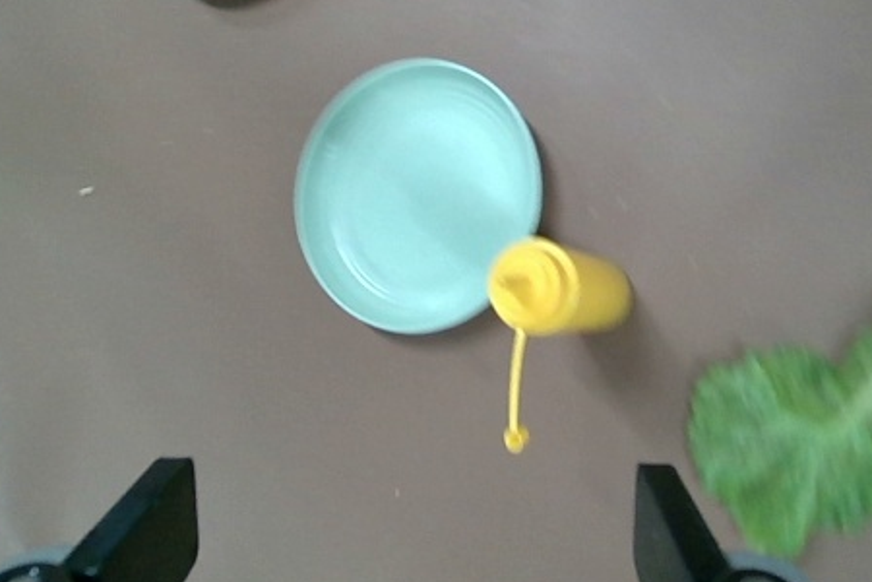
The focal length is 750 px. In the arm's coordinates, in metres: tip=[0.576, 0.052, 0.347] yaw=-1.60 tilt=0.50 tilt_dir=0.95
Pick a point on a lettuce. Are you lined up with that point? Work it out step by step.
Lettuce: pixel (828, 429)
Where the gripper would land: (674, 375)
Offset right in the image ≈ 0.087 m
Offset up in the image ≈ -0.028 m
Image right, in the arm's axes = (cos(yaw), sin(yaw)) = (cos(-1.60), sin(-1.60)) = (-0.029, -1.000)
Image up, in the arm's axes = (-sin(yaw), cos(yaw)) = (1.000, -0.029)
Move = offset right × image right + offset up × image up = 0.087 × (-0.029, -1.000) + (-0.028) × (1.000, -0.029) = (-0.031, -0.086) m
New position = tip + move = (0.576, 0.052) + (-0.031, -0.086) = (0.545, -0.034) m
Length of the move = √((-0.031)² + (-0.086)²) = 0.091 m
Lined up (within 0.02 m)? 0.091 ≥ 0.02, so no
